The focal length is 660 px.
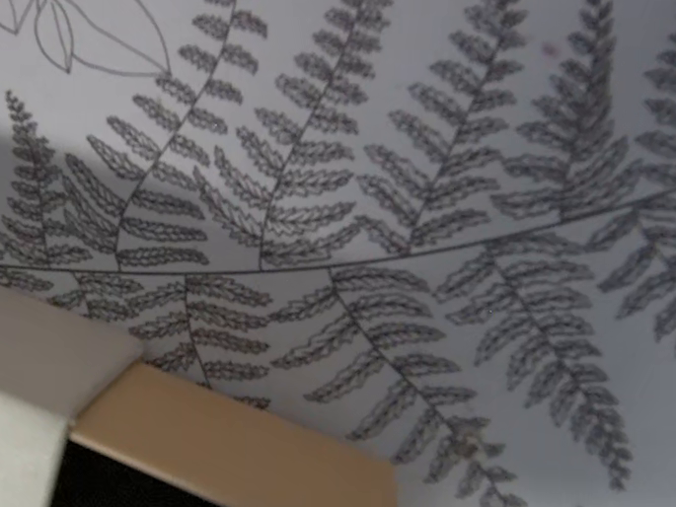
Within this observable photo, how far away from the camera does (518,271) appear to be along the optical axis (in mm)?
115

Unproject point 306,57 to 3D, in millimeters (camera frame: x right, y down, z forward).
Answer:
(-6, -29, 109)

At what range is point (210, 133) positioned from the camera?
11.0 centimetres

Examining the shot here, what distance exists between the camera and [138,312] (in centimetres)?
11.4

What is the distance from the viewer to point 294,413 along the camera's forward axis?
11.7 centimetres

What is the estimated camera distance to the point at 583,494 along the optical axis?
0.12 metres

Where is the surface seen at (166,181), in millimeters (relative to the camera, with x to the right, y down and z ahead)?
(-30, -11, 111)

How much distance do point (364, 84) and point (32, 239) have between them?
0.203 feet

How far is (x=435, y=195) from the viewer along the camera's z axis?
0.371 feet

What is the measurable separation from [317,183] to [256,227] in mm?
12

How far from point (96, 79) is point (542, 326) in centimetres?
8.2

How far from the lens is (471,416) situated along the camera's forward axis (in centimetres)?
11.8

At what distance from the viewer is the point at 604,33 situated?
0.364ft

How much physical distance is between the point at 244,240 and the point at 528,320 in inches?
1.86

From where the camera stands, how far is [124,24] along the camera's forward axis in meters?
0.11

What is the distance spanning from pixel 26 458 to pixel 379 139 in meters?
0.07

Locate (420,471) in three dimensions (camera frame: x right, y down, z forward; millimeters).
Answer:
(13, 36, 119)
